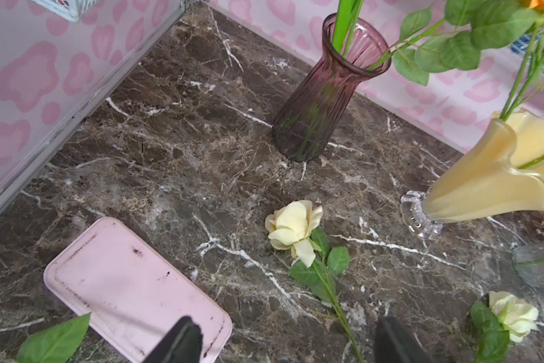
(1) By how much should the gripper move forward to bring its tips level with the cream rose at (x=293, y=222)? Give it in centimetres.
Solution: About 26.7 centimeters
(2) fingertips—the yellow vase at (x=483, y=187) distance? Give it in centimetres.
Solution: About 40.7 centimeters
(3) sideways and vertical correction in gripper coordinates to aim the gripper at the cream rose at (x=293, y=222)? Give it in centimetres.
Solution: Right 0.8 centimeters and down 16.1 centimeters
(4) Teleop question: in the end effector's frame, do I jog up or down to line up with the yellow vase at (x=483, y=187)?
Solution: Down
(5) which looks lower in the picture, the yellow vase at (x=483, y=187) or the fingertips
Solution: The fingertips
